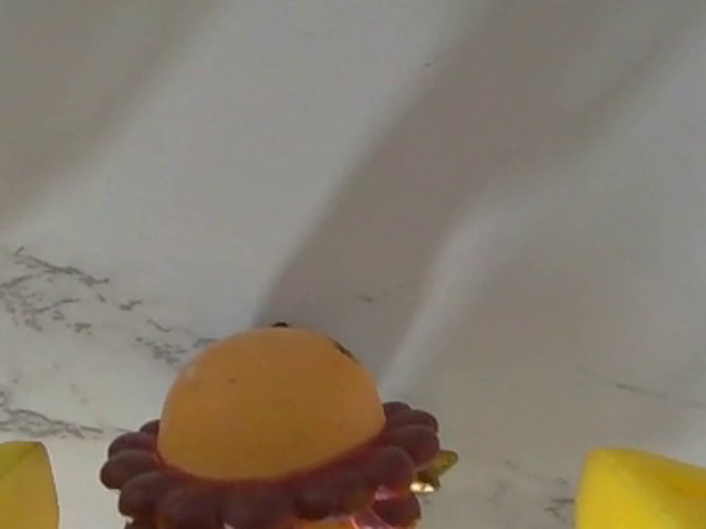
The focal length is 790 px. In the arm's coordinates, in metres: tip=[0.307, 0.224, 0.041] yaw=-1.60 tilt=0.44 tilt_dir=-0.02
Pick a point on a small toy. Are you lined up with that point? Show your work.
Small toy: at (275, 462)
Where the gripper would land: (316, 487)
Error right in the image ≈ -0.004 m
Error up in the image ≈ 0.007 m
Image right, in the arm's axes = (cos(yaw), sin(yaw)) = (cos(-1.60), sin(-1.60)) = (-0.029, -1.000)
Image up, in the arm's axes = (-sin(yaw), cos(yaw)) = (1.000, -0.029)
Move = error right × image right + error up × image up = -0.004 × (-0.029, -1.000) + 0.007 × (1.000, -0.029) = (0.007, 0.004) m
Target = tip + move = (0.307, 0.224) + (0.007, 0.004) = (0.314, 0.228) m
Distance to move = √(0.007² + 0.004²) = 0.008 m
Lined up (within 0.02 m)? 0.008 < 0.02, so yes
